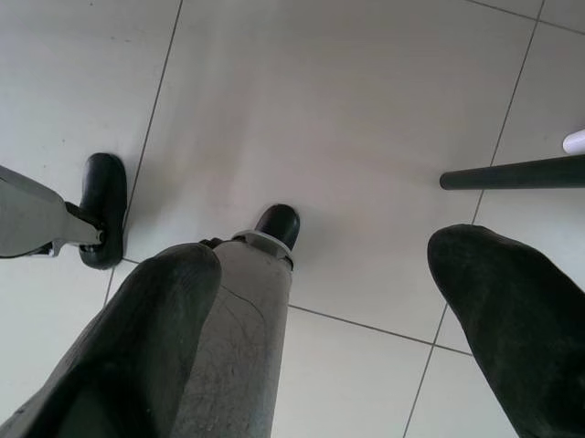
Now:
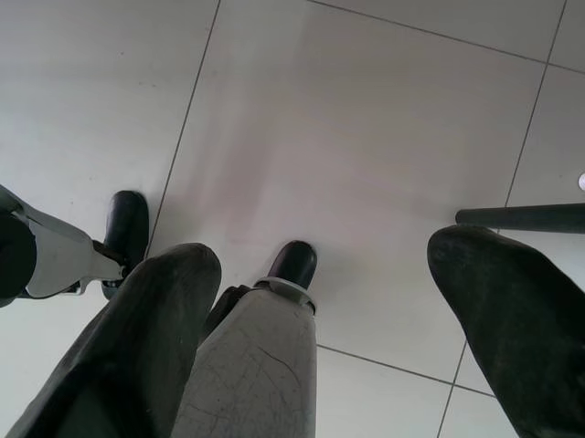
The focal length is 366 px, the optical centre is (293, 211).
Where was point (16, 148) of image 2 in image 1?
out of view
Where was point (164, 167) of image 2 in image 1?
[141, 128]
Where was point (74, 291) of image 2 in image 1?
[46, 253]
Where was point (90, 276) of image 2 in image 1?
[63, 238]
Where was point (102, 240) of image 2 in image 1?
[78, 203]
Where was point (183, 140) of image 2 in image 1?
[160, 99]
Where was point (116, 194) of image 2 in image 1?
[91, 157]
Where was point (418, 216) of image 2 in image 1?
[402, 179]
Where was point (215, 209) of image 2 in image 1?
[195, 172]
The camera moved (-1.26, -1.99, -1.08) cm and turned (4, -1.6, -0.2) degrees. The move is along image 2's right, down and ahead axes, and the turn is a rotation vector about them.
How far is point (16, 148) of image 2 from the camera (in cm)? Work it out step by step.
Match in image 1: out of view, so can't triangulate
Depth by eye ≈ 64.8 cm
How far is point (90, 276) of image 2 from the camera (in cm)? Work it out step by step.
Match in image 1: (63, 238)
Lens distortion: small
With the camera's turn undone = (63, 238) rotated by (-4, 1.6, 0.2) degrees = (75, 262)
Disparity in x = 75 - 90 = -15 px
Pixels from centre = 75 - 293 = -218 px
Depth = (focal length * move right - pixels from centre * move ahead) / disparity = (366 * (-1.26) - (-218) * (-1.08)) / (-15) = (-461.16 - 235.44) / (-15) = -696.6 / (-15) = 46.4 cm
